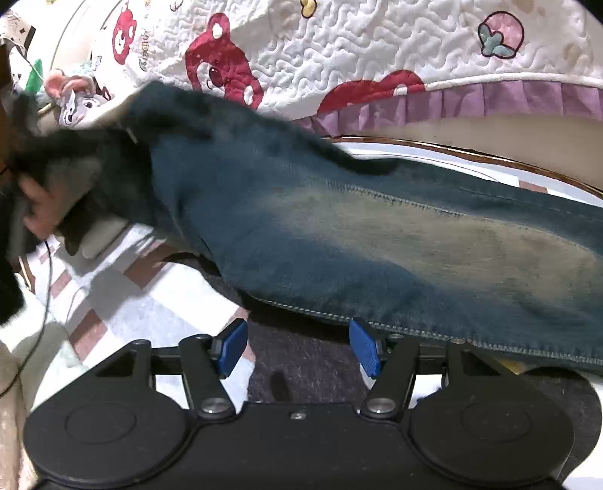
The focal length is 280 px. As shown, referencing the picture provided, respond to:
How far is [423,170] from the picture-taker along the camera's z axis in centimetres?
29.0

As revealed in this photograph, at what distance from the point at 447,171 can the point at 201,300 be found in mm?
304

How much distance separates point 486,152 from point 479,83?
0.108 m

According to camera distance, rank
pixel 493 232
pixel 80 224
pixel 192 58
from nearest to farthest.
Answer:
pixel 493 232, pixel 80 224, pixel 192 58

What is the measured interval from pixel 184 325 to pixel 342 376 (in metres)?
0.153

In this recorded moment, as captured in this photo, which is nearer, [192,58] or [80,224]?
[80,224]

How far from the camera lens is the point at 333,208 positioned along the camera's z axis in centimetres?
26.2

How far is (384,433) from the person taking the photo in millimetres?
47

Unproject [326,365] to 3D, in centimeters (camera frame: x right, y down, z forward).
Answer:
(2.3, 7.9, 19.4)

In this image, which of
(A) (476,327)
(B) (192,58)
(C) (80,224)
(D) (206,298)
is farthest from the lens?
(B) (192,58)

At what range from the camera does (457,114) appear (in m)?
0.312

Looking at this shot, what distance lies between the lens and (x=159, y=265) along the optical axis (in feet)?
1.046

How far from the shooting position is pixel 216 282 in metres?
0.277

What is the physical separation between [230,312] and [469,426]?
0.224 m

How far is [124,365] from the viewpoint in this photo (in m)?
0.074

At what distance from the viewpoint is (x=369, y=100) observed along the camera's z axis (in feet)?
1.235

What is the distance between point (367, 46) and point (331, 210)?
27.2 cm

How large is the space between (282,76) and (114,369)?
50.9 cm

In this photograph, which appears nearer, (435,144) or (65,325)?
(65,325)

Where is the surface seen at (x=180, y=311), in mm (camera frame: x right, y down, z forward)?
(-115, 54, 260)

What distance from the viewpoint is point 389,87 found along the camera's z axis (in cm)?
34.3

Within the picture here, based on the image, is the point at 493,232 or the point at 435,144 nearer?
the point at 493,232

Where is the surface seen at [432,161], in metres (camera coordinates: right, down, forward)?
(0.190, -0.134, 0.341)
